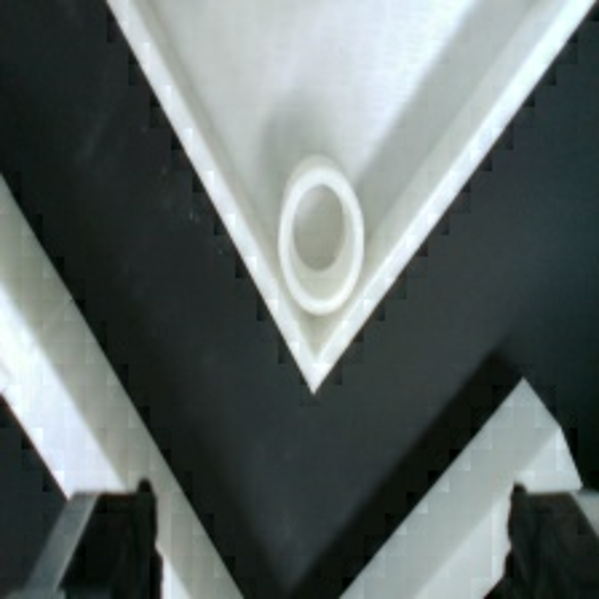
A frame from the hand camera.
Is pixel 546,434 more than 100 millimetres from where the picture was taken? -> yes
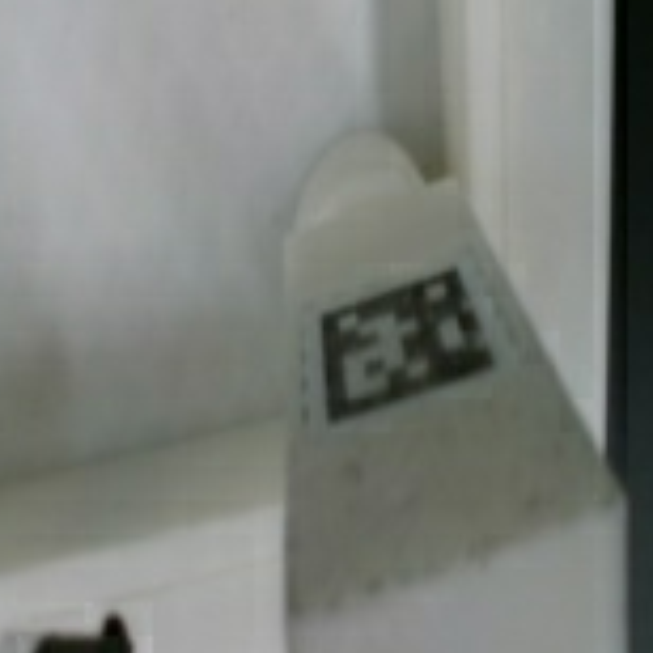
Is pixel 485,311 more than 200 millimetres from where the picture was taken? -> no
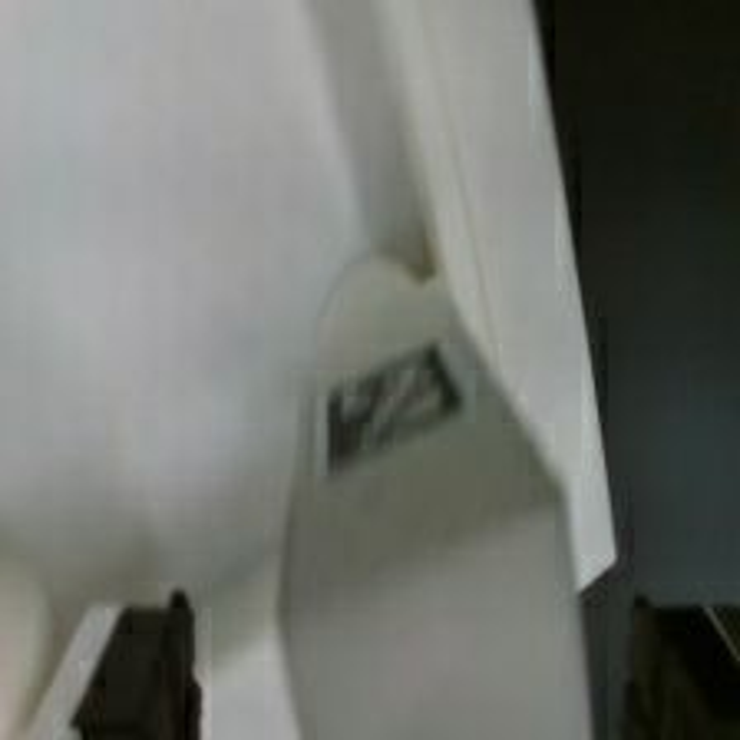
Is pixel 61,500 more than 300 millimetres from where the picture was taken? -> no
